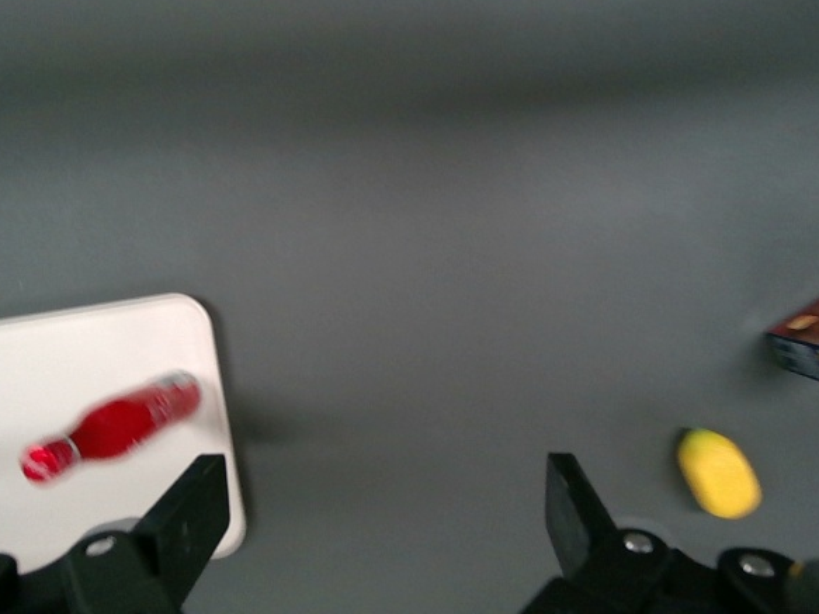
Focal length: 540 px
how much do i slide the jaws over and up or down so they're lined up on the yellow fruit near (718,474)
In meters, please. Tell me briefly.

Move the gripper 0.280 meters right and 0.164 meters down.

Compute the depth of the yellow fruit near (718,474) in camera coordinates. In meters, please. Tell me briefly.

Somewhere near 0.481 meters.

